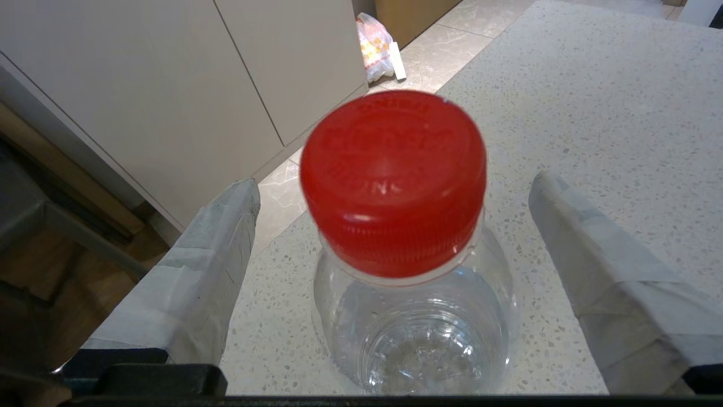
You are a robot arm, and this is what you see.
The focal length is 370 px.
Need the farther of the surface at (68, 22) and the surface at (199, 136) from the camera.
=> The surface at (199, 136)
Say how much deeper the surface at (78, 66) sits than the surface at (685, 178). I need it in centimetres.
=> 68.8 centimetres
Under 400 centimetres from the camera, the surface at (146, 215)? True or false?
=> True
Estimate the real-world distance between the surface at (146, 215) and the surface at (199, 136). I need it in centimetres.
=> 53.2 centimetres
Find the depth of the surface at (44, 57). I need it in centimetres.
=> 91.0 centimetres
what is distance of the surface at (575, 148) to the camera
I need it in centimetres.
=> 30.7 centimetres
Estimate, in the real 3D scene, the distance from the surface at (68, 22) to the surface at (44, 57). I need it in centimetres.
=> 10.8 centimetres
